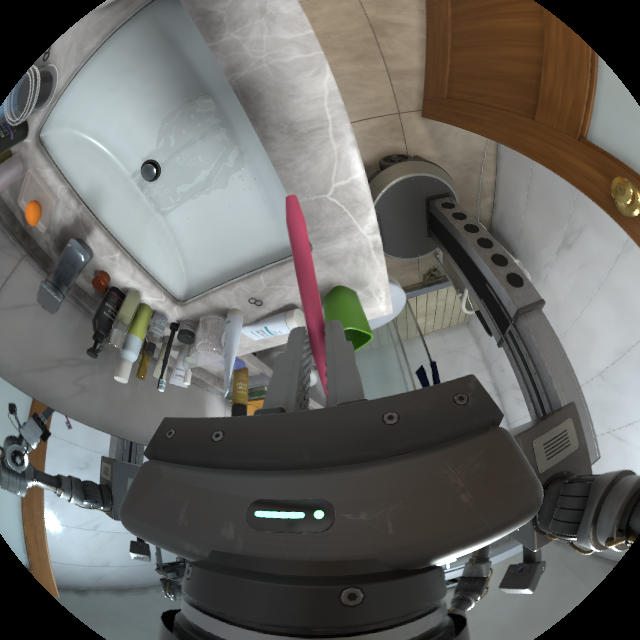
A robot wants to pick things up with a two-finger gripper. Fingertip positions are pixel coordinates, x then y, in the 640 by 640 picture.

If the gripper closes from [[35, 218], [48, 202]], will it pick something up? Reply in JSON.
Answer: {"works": true}

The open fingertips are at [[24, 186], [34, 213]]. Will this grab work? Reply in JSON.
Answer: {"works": false, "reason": "slips"}

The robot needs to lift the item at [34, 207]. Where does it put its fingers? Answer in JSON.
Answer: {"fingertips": [[34, 193], [45, 220]]}

